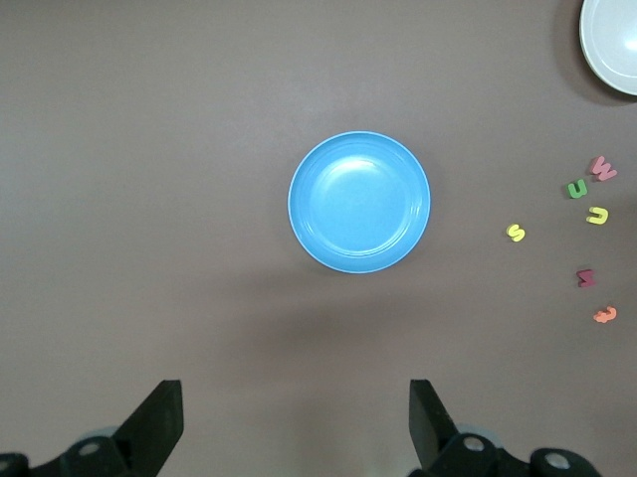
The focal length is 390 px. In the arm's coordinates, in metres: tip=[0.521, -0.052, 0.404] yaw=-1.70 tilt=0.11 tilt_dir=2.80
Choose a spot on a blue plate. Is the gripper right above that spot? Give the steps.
Blue plate: pixel (359, 201)
Spot straight below the gripper: (321, 230)
Error right in the image ≈ 0.056 m
Error up in the image ≈ 0.042 m
Image right, in the arm's axes = (cos(yaw), sin(yaw)) = (cos(-1.70), sin(-1.70)) = (-0.129, -0.992)
Image up, in the arm's axes = (-sin(yaw), cos(yaw)) = (0.992, -0.129)
Move = error right × image right + error up × image up = 0.056 × (-0.129, -0.992) + 0.042 × (0.992, -0.129) = (0.034, -0.061) m
New position = tip + move = (0.521, -0.052) + (0.034, -0.061) = (0.555, -0.113) m
Length of the move = √(0.034² + (-0.061)²) = 0.070 m
Lined up (within 0.02 m)? 0.070 ≥ 0.02, so no
